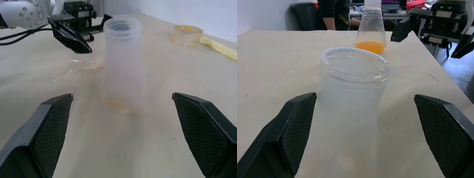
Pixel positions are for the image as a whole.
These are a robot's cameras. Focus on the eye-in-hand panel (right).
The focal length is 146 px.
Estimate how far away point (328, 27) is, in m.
0.957
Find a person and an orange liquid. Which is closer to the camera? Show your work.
Person: at (332, 14), depth ≈ 91.0 cm
Orange liquid: at (371, 45), depth ≈ 38.0 cm
Comparison: 38.0 < 91.0
Closer to the camera: orange liquid
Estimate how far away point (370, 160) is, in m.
0.165
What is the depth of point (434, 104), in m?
0.078
